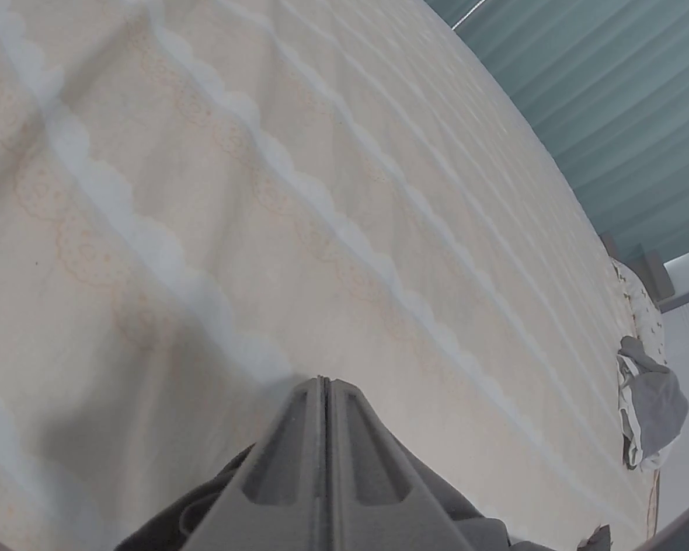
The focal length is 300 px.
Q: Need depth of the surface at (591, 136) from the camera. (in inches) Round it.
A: 43 in
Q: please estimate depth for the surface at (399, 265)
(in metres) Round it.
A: 0.17 m
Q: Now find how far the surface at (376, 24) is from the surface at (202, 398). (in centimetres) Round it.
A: 44 cm
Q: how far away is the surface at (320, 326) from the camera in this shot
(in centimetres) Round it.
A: 13 cm
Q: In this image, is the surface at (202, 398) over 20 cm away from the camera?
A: no
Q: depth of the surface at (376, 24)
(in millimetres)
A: 315 mm
